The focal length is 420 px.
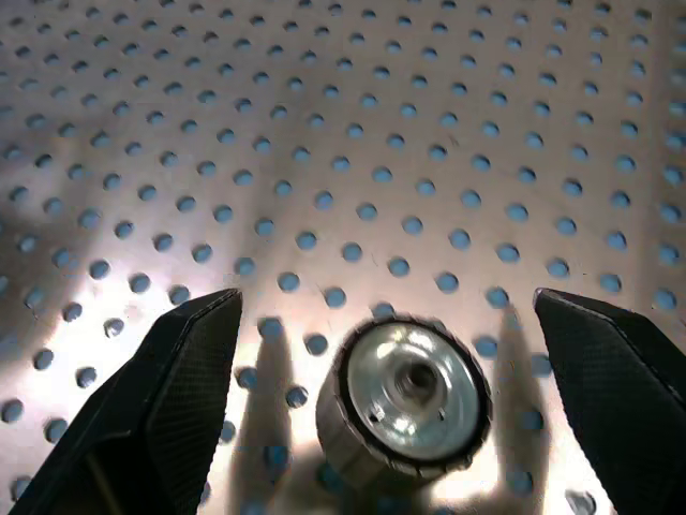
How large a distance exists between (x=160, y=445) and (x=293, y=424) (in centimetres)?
6.1

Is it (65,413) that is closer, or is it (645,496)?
(645,496)

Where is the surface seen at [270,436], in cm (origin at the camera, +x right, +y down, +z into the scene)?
(-1.8, 4.9, 11.6)

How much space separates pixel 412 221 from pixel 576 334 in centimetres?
6.8

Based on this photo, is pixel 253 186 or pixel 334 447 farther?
pixel 253 186

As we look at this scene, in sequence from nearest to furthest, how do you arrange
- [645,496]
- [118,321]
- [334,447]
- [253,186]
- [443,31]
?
[645,496]
[334,447]
[118,321]
[253,186]
[443,31]

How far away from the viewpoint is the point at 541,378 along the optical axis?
0.391 feet

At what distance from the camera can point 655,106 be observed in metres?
0.159

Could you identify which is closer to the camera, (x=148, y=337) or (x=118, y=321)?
(x=148, y=337)

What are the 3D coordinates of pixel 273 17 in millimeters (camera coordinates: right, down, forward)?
(-28, -109, 191)

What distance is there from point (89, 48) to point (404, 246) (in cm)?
16.7

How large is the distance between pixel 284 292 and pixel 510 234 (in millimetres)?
76

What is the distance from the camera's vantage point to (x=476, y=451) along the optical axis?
0.276ft

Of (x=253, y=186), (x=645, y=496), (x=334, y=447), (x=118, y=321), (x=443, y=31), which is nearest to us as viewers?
(x=645, y=496)

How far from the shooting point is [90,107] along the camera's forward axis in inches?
6.75

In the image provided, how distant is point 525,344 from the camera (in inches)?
4.85

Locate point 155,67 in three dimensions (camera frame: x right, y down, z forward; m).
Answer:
(-0.077, -0.082, 0.180)

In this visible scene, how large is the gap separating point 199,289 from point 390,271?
0.061 meters

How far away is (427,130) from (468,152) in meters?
0.018

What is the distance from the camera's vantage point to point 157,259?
140mm

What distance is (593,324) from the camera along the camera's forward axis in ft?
0.260

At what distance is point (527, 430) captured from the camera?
112 mm

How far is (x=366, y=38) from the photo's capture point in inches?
7.15
